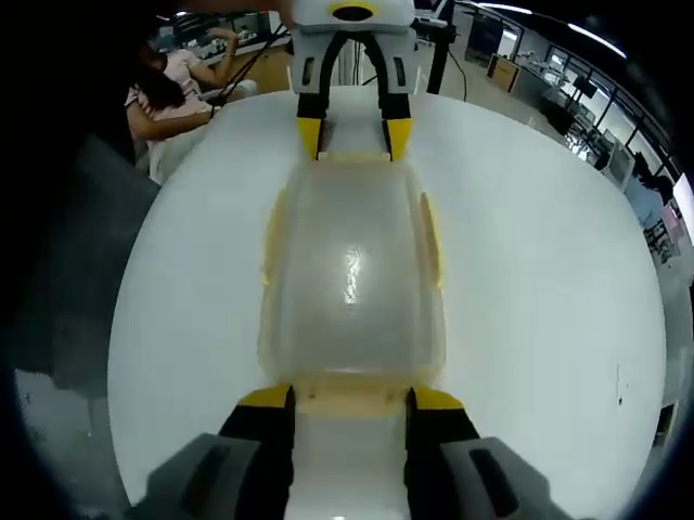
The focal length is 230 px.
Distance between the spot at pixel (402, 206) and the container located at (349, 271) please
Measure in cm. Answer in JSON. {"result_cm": 7.2}
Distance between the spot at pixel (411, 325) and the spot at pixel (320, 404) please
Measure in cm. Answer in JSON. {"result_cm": 7.1}
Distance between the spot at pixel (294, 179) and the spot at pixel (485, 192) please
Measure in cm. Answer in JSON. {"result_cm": 18.3}
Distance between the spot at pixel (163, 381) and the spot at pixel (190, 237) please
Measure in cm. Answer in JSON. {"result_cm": 12.4}
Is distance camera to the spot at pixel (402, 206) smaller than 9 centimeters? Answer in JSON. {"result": false}
